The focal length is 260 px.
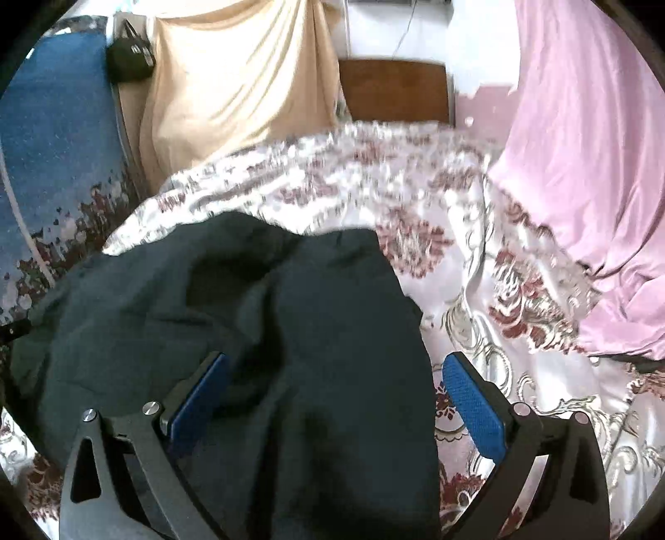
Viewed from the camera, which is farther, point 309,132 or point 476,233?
point 309,132

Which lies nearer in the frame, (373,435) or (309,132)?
(373,435)

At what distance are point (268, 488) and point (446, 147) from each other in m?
1.125

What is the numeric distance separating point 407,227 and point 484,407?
1.377 ft

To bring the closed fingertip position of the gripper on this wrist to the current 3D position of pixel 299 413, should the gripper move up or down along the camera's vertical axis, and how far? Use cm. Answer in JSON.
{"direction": "down", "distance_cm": 4.2}

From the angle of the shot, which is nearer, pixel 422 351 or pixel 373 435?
pixel 373 435

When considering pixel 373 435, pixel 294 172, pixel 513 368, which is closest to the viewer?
pixel 373 435

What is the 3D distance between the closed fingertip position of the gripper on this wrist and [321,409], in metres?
0.041

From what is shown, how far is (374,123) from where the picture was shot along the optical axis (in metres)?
1.279

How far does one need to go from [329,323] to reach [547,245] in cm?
45.4

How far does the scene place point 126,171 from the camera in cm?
92.4

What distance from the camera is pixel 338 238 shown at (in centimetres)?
26.5

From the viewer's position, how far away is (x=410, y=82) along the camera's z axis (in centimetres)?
122.7

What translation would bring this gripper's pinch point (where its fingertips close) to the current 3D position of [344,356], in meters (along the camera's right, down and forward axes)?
(0.005, 0.012, 0.031)

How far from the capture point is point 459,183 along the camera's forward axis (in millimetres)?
559

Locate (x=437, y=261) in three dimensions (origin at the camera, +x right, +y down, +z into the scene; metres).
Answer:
(0.161, -0.031, 0.378)

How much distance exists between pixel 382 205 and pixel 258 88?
111.0 cm

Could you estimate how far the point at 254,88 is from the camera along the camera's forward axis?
1.019 m

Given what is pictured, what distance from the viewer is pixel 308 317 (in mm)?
182

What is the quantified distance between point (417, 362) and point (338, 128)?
1508 mm

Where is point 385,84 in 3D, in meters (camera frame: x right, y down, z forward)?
(0.322, -1.247, 1.247)

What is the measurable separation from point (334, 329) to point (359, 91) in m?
1.660

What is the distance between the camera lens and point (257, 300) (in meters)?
0.187

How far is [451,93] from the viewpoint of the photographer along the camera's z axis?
1.252 m

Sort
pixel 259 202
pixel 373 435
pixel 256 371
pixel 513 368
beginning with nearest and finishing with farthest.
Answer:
pixel 373 435
pixel 256 371
pixel 513 368
pixel 259 202

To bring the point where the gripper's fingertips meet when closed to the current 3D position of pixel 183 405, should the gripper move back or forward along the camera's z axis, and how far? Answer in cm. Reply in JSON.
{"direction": "back", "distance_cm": 6.1}

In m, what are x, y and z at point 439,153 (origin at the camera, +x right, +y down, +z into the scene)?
(0.391, -0.470, 0.807)
